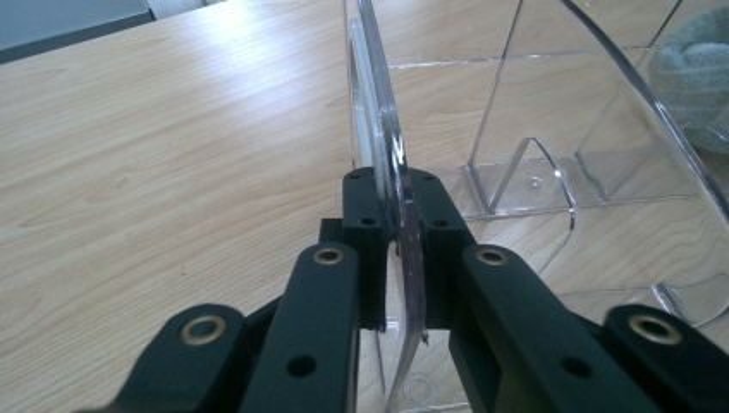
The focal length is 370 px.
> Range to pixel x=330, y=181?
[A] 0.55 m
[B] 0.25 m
[B] 0.25 m
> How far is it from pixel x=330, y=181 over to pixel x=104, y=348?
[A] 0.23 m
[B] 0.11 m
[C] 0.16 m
[C] 0.16 m
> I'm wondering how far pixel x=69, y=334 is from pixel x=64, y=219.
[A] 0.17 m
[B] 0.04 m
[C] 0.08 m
[C] 0.08 m
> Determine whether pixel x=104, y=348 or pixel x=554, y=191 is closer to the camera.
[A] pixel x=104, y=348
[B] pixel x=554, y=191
[A] pixel x=104, y=348
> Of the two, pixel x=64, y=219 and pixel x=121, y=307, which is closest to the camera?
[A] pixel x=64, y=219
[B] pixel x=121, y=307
[B] pixel x=121, y=307
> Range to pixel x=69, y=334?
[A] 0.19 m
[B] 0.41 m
[A] 0.19 m
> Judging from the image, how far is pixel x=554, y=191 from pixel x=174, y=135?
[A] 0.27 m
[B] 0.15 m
[A] 0.27 m
